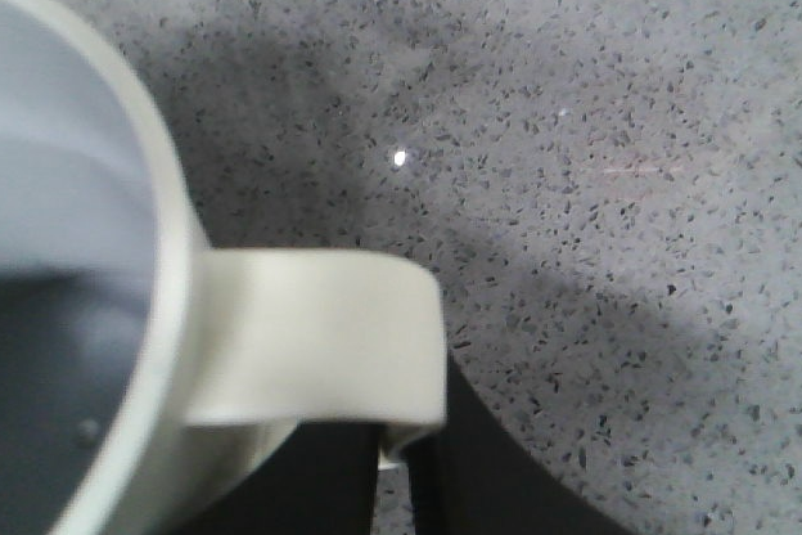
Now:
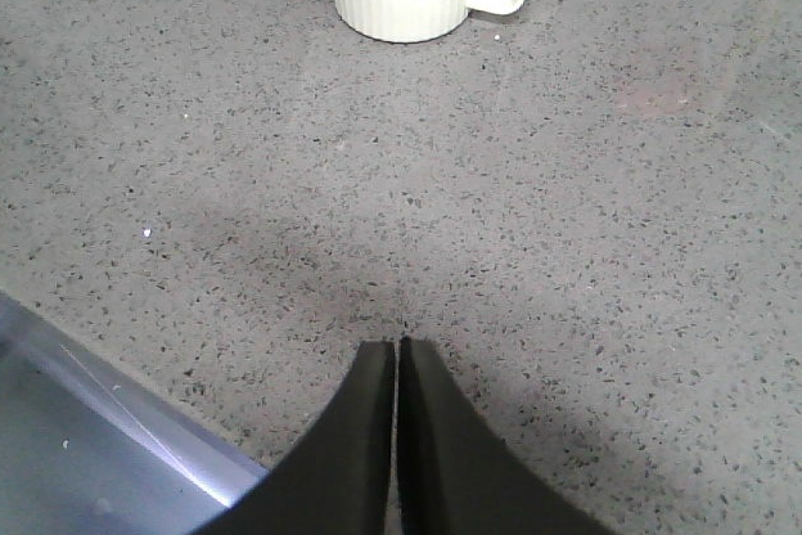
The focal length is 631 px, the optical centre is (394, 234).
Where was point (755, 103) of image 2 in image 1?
out of view
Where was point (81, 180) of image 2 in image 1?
out of view
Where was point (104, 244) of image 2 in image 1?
out of view
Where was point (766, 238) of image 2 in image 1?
out of view
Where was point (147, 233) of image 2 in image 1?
out of view
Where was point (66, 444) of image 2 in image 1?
out of view
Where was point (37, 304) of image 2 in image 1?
out of view
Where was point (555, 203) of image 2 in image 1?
out of view
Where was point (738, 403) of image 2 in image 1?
out of view
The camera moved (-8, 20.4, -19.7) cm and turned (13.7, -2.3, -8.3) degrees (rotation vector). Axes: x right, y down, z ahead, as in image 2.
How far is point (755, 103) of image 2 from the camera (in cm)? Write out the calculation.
Same point in image 1: out of view, so can't triangulate
Depth ≈ 30.2 cm
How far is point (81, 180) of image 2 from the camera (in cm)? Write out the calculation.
Same point in image 1: out of view, so can't triangulate
Depth ≈ 27.3 cm
